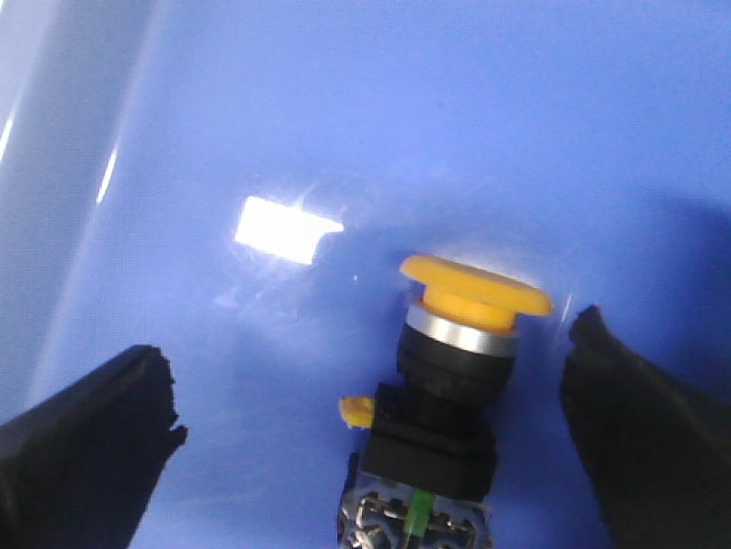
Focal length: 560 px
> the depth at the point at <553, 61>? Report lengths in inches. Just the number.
6.3
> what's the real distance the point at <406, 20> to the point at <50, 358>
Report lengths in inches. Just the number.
5.6
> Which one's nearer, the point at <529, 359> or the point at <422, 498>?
point at <422, 498>
